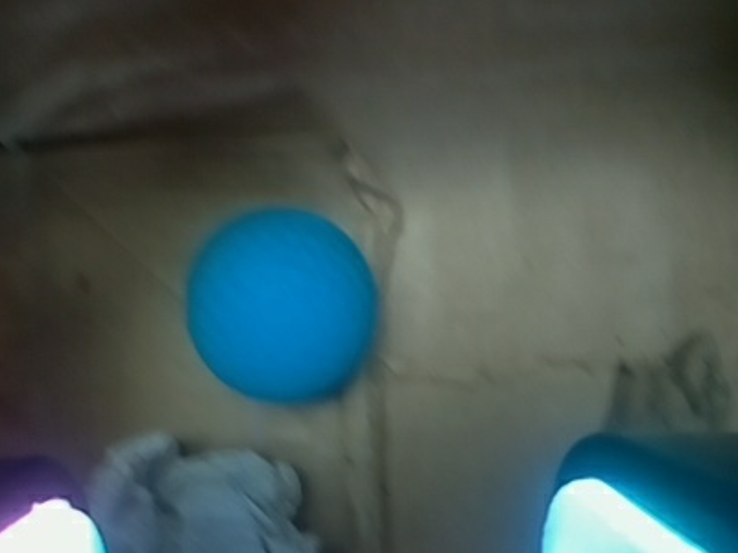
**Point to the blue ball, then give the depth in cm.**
(283, 305), 12.1 centimetres

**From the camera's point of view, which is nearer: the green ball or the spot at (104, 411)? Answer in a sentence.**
There isn't a green ball in this view.

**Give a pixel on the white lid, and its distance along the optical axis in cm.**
I don't see the white lid anywhere in the frame.

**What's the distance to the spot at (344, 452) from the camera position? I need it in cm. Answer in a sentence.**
Measured from the camera, the spot at (344, 452) is 15.1 centimetres away.

